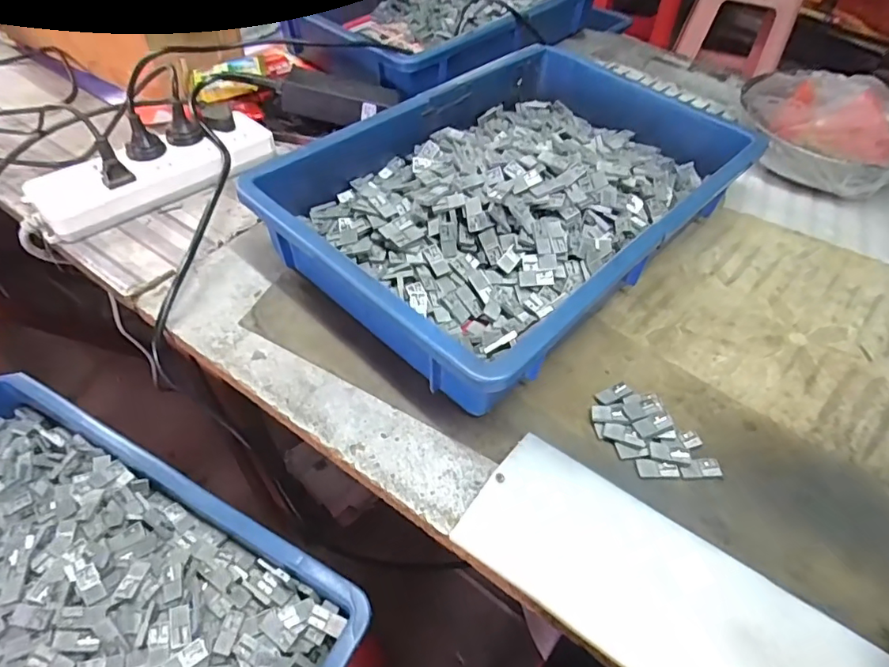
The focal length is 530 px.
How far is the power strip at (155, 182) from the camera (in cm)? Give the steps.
Edges: (38, 214), (273, 137)
Real size: about 25.2 cm
Apparent size = sqrt((273 - 38)^2 + (214 - 137)^2) = 247 px
Distance = focal length * real size / apparent size = 530 * 25.2 / 247 = 54.1 cm
